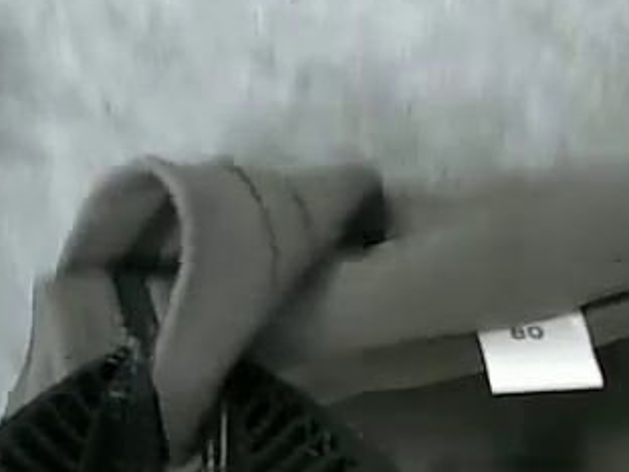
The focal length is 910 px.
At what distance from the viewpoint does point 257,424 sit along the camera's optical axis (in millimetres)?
116

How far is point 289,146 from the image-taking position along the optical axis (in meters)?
0.18

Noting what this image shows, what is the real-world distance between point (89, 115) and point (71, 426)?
3.38 inches

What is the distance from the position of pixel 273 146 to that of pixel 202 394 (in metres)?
0.07

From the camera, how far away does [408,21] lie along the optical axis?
0.615 feet

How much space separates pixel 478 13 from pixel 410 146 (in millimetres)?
30

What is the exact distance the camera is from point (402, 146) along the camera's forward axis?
18.5 cm

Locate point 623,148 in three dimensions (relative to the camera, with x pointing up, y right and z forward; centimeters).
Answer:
(1.7, 6.0, 18.9)

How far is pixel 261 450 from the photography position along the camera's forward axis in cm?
10.8

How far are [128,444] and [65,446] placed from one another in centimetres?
1.1

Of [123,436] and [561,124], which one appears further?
[561,124]

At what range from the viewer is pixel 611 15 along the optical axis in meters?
0.19

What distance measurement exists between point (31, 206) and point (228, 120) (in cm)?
4.3

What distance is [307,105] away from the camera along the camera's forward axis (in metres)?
0.18

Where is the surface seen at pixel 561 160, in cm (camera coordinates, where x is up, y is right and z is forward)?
(1.5, 4.8, 18.8)

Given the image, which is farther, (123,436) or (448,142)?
(448,142)

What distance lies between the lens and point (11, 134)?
17.9 centimetres

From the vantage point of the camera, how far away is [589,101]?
0.620ft

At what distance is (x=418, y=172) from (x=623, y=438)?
0.199 feet

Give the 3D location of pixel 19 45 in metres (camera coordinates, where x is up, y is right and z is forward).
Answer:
(0.039, -0.060, 0.181)
